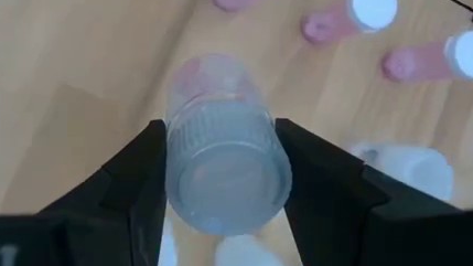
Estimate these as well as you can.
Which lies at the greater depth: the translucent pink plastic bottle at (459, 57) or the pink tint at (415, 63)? The pink tint
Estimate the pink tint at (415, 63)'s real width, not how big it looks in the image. About 23mm
